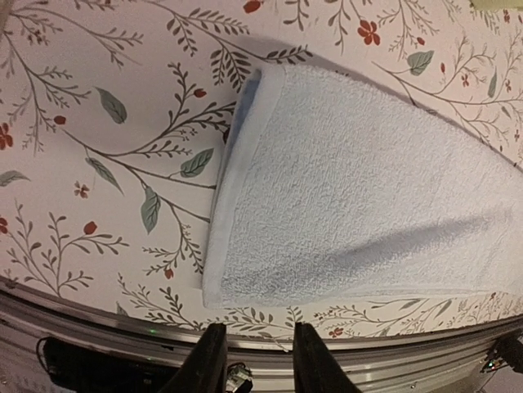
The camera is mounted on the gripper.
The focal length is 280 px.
(1) How much higher or lower than the tool line is the towel at column 353, row 196, as seen by the wrist camera? I need it in centimeters. Digits only. Use signs: + is up.
Solution: 0.3
(2) does the gripper need to shift left to line up with the towel at column 353, row 196
(Y/N)
Solution: N
(3) How far away along the pointing direction is the towel at column 353, row 196 from the gripper fingertips? I need it in centimeters. Digits only.
Solution: 10.9
